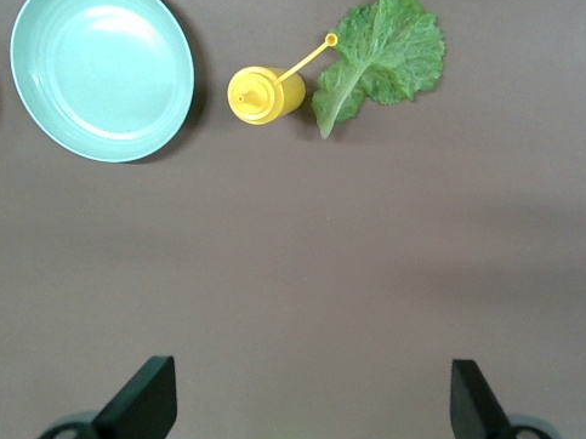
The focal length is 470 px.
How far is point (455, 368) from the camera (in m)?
0.144
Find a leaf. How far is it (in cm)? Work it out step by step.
Position in the image: (390, 45)
Edges: (318, 81), (439, 26)
Size in the image = sqrt((439 - 318)^2 + (81 - 26)^2) = 133 px
Actual size: about 14.0 cm
Depth = focal length * actual size / size in the image = 470 * 14.0 / 133 = 49.5 cm
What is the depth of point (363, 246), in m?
0.571
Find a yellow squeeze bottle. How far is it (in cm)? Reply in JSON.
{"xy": [263, 93], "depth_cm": 37.7}
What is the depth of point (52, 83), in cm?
52.2
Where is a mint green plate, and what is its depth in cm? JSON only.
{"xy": [101, 57], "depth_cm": 51.7}
